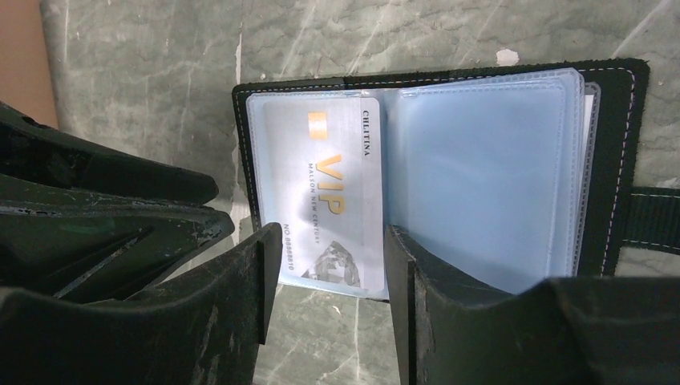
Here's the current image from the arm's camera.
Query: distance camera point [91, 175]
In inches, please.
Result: Approximately 6.1 in.
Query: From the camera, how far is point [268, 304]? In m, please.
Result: Depth: 0.127 m.
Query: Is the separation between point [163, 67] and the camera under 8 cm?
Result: Nope.
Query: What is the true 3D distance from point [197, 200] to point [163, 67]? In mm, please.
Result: Roughly 75 mm.
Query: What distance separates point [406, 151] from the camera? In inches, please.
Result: 5.3 in or so.
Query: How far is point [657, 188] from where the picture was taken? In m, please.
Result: It's roughly 0.113 m from the lens.
